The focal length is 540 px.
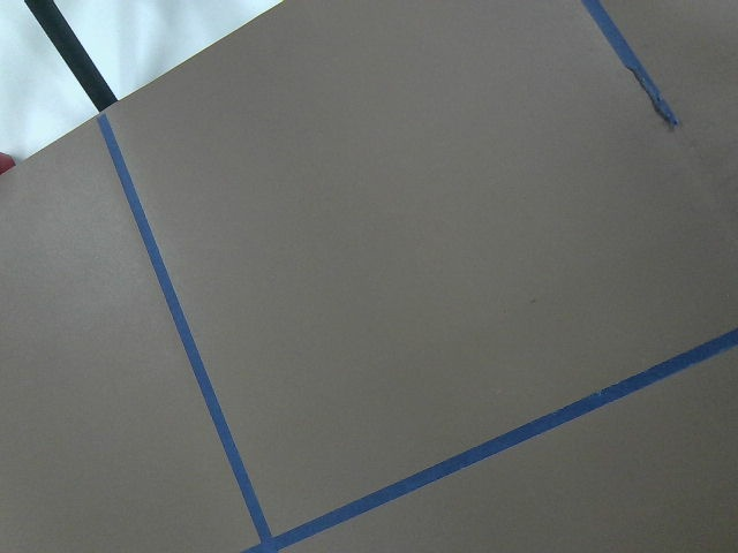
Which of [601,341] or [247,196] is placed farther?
[247,196]

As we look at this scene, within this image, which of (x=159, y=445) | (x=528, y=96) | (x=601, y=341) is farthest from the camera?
(x=159, y=445)

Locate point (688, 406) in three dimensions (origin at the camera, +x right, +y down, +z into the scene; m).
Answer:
(0.215, 0.085, 0.359)

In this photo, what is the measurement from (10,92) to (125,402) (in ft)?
1.46

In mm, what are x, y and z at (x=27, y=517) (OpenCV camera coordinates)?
(-295, 205, 458)

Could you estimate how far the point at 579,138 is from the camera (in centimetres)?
39.5

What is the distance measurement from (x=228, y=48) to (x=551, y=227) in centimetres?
31.3

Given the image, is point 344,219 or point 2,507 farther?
point 2,507

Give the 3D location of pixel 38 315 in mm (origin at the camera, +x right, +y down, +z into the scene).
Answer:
(-297, 32, 480)

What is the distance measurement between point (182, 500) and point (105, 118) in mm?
343

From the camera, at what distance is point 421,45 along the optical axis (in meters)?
0.43

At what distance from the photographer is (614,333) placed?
1.230 ft

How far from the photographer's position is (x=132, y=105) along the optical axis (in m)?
0.48

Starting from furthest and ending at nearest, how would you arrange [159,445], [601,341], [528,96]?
1. [159,445]
2. [528,96]
3. [601,341]

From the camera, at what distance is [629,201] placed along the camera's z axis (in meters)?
0.38

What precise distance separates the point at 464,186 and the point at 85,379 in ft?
1.17

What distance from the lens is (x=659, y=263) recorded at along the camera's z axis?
37.4cm

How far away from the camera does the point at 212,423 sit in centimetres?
43.2

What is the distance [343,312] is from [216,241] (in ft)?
0.41

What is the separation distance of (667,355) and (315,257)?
26.4 cm

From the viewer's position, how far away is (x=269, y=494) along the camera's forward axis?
1.362 feet

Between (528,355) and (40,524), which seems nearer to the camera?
(528,355)

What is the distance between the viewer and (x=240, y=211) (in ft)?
1.47
